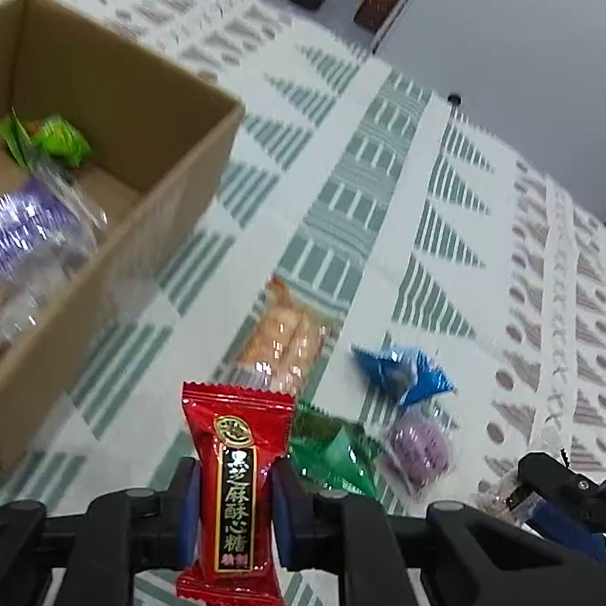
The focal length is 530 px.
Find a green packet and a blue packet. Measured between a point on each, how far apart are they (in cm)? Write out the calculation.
Green packet: at (335, 452), depth: about 22.7 cm
Blue packet: at (405, 375), depth: about 27.6 cm
Difference across the image: about 5.8 cm
Depth difference = 27.6 - 22.7 = 4.9 cm
Total distance = sqrt(difference across the image^2 + depth difference^2) = sqrt(5.8^2 + 4.9^2) = 7.6 cm
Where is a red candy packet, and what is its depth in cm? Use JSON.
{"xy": [241, 429], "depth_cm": 14.2}
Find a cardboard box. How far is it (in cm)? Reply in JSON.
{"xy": [158, 126], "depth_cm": 25.9}
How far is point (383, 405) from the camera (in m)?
0.30
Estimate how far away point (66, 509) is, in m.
0.21
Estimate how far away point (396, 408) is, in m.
0.30
